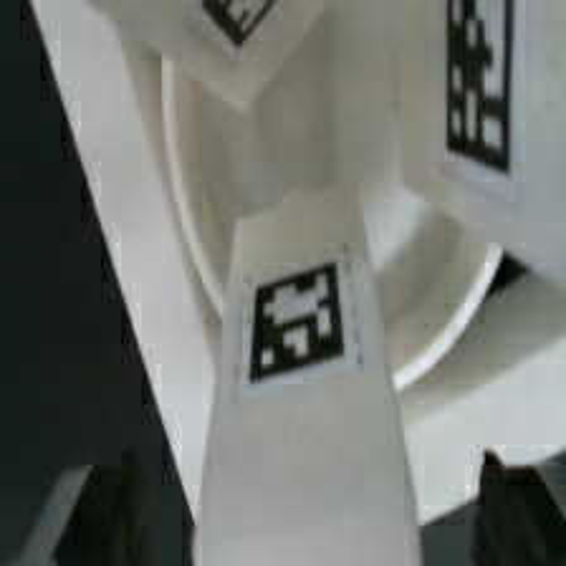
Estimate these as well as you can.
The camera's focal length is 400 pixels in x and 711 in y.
Question: Give an estimate of the distance between the white stool leg at (309, 380) and the spot at pixel (99, 445). In inches, please.
Answer: The 3D distance between the white stool leg at (309, 380) and the spot at pixel (99, 445) comes to 5.0in.

Question: What is the Euclidean distance between the round rimmed seat disc at (286, 142) and the spot at pixel (61, 534)? In inches, please.
Answer: A straight line from the round rimmed seat disc at (286, 142) to the spot at pixel (61, 534) would be 3.6in long.

Question: Give me the depth of the white stool leg at (309, 380). In inches, please.
Answer: From the lens, the white stool leg at (309, 380) is about 3.0in away.

